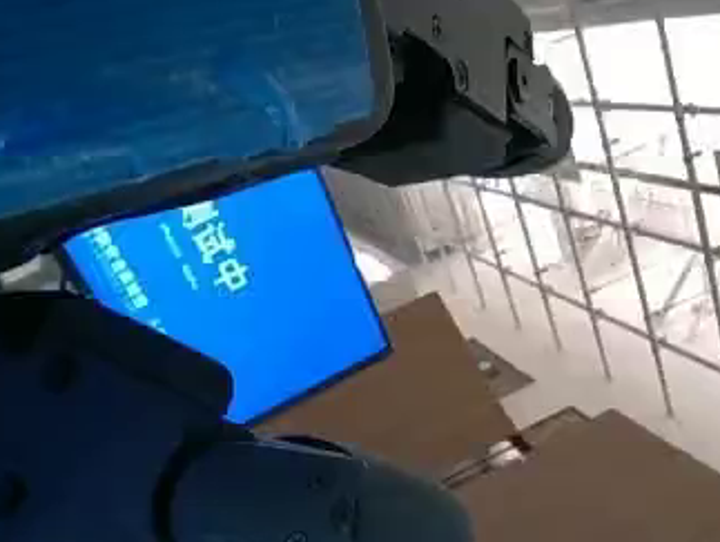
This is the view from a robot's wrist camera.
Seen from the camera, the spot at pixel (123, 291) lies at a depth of 1.2 m.
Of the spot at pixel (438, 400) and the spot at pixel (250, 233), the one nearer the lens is the spot at pixel (250, 233).
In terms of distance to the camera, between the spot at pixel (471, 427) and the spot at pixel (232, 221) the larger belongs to the spot at pixel (471, 427).
